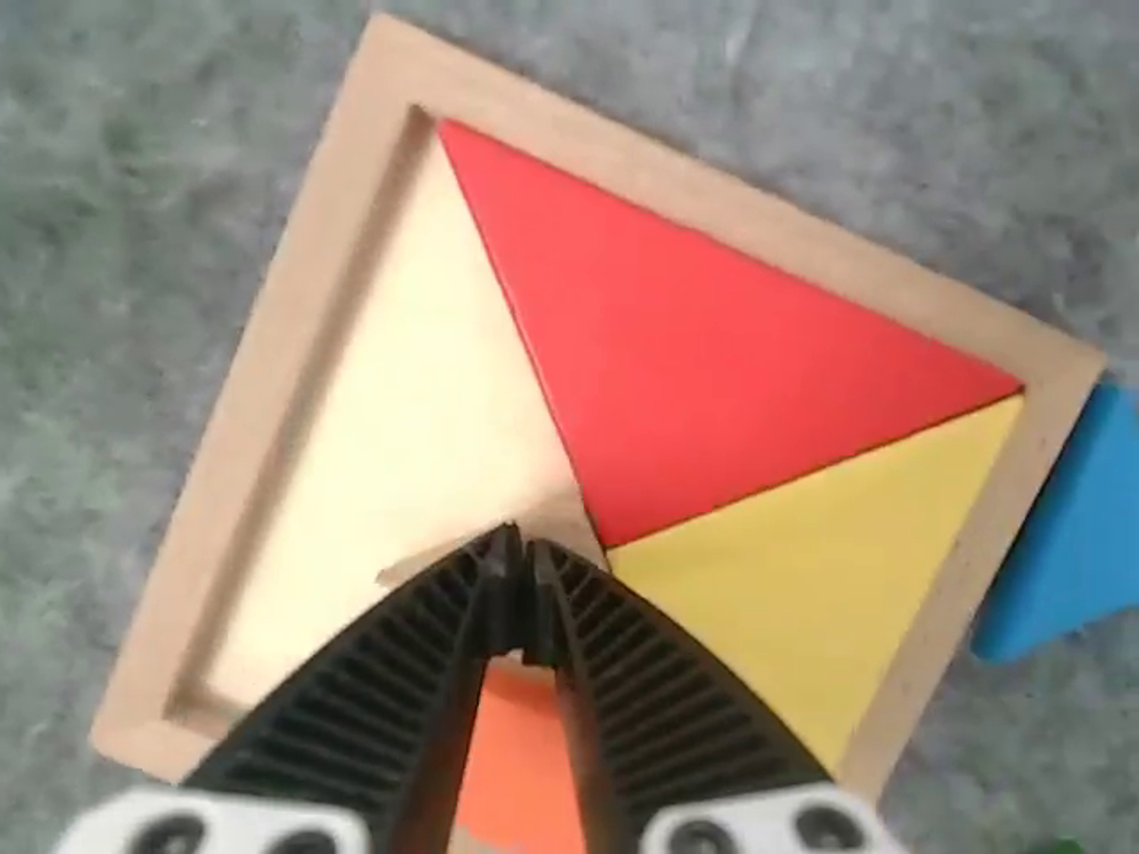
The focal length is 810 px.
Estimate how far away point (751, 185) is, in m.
0.120
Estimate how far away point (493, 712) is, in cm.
12.9
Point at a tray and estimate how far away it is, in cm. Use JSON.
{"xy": [305, 303], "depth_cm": 12.0}
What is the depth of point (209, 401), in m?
0.131
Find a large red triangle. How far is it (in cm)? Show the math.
Position in the image: (694, 340)
Edges: (601, 540), (732, 250)
Size in the image = √((732 − 601)² + (540 − 250)²) = 318 px
Actual size ≈ 4.8 cm
Depth = focal length × actual size ÷ size in the image = 810 × 4.8 ÷ 318 = 12.2 cm
